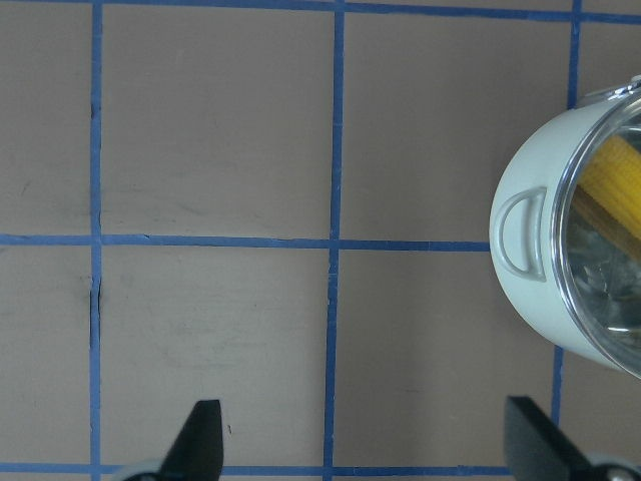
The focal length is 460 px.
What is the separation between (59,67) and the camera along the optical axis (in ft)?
1.501

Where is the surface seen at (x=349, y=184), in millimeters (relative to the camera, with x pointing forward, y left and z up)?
(472, -25, 56)

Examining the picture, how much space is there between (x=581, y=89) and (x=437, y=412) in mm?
366

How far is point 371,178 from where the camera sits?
472 mm

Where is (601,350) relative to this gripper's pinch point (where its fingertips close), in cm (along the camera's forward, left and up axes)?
(18.6, -19.6, -2.4)

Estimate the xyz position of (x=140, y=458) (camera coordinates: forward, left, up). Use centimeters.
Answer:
(47.7, 19.0, -22.6)

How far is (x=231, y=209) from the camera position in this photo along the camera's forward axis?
46.9 cm

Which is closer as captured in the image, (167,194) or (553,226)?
(553,226)

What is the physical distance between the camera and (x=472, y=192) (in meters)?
0.476

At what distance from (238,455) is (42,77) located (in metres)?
0.430

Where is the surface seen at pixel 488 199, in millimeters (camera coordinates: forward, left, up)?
(477, -168, 41)

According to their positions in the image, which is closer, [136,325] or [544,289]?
[544,289]

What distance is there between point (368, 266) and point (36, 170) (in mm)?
346

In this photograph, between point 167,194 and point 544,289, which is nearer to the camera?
point 544,289

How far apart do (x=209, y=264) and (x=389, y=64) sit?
271mm

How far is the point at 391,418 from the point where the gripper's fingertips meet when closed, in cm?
35.2

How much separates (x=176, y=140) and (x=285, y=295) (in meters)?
0.190

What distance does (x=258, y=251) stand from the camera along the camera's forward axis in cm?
47.2

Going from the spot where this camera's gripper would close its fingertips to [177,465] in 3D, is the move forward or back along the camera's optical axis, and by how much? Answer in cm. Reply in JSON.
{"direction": "back", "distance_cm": 5.0}

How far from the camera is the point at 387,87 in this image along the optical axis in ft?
1.537

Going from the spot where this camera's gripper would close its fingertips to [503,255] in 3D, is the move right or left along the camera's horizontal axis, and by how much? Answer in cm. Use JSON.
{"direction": "right", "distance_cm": 12.3}

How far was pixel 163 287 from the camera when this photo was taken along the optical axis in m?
0.470

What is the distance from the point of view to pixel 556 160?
14.09 inches

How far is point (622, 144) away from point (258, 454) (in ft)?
1.471

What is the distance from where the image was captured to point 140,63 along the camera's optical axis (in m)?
0.460
